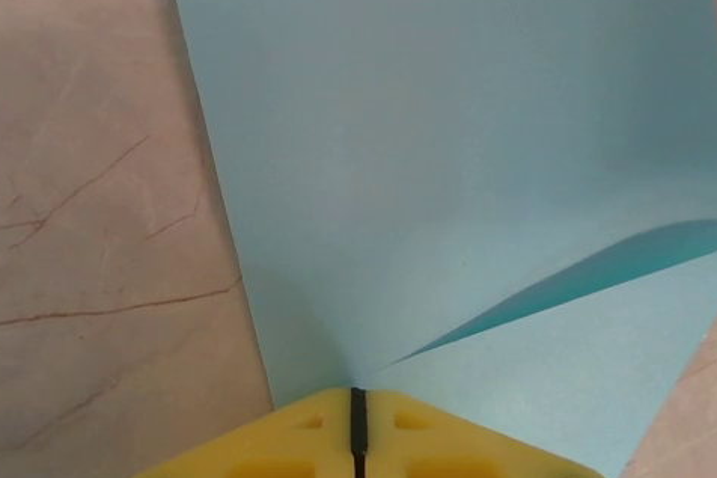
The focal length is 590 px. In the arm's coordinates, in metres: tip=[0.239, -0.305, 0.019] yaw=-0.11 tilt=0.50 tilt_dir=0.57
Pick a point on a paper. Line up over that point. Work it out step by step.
Paper: pixel (451, 36)
Where the gripper would land: (352, 413)
Error right in the image ≈ 0.016 m
Error up in the image ≈ 0.059 m
Image right, in the arm's axes = (cos(yaw), sin(yaw)) = (cos(-0.11), sin(-0.11)) = (0.994, -0.110)
Image up, in the arm's axes = (-sin(yaw), cos(yaw)) = (0.110, 0.994)
Move = error right * image right + error up * image up = 0.016 * (0.994, -0.110) + 0.059 * (0.110, 0.994) = (0.022, 0.057) m
Goal = tip + move = (0.239, -0.305) + (0.022, 0.057) = (0.261, -0.248) m
Length of the move = sqrt(0.022^2 + 0.057^2) = 0.061 m
Lined up to begin with (within 0.02 m)? 0.061 >= 0.02, so no
